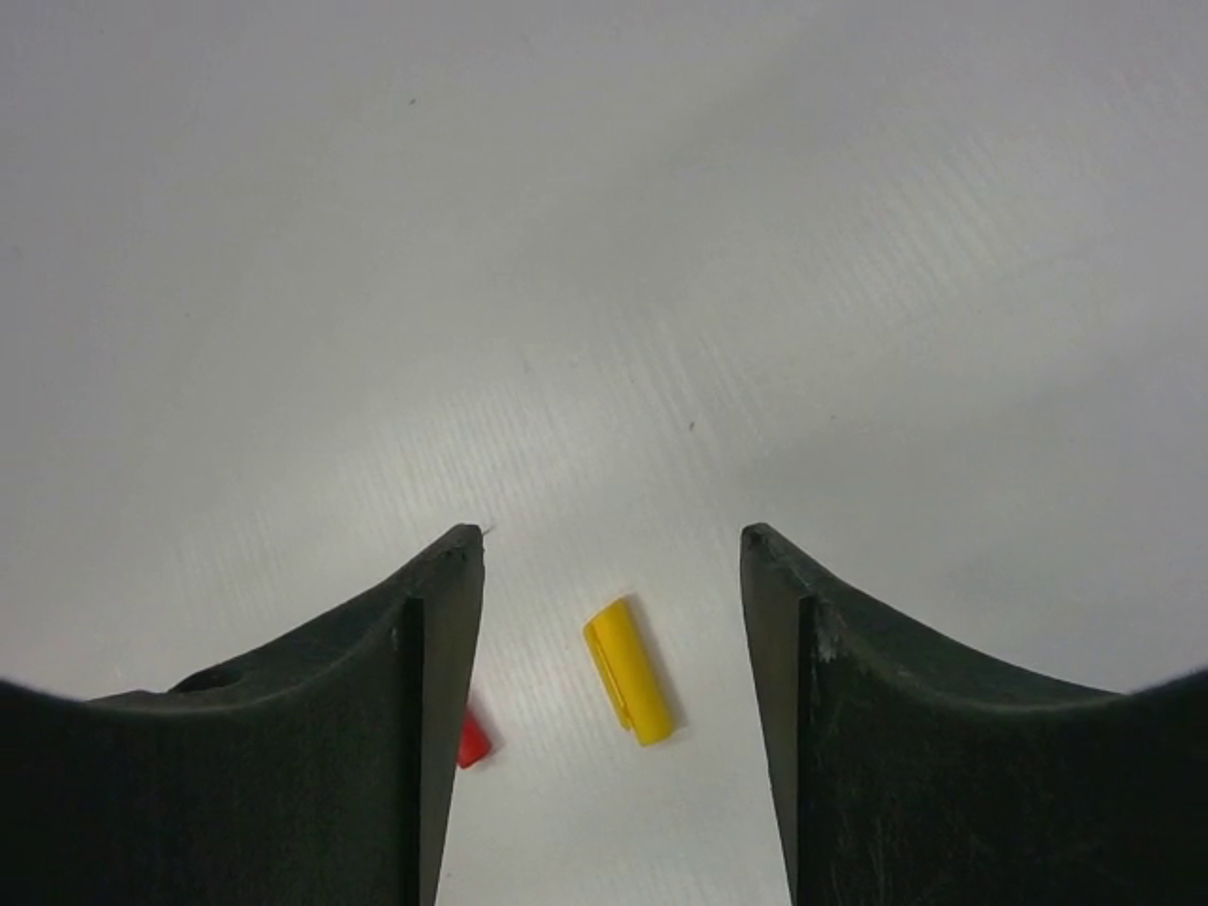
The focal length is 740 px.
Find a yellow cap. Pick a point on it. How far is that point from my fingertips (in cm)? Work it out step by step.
Where the fingertips would meet: at (610, 541), depth: about 15.0 cm
Yellow cap: at (629, 669), depth: about 21.6 cm
Ahead = object depth - fingertip depth = 21.6 - 15.0 = 6.6 cm
Right of the fingertips: about 0.5 cm
Down from the fingertips: about 4.4 cm
Total distance = sqrt(ahead^2 + right^2 + down^2) = sqrt(6.6^2 + 0.5^2 + 4.4^2) = 7.9 cm
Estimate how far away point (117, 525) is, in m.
0.316
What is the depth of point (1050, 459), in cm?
18.4
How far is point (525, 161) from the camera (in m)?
0.249
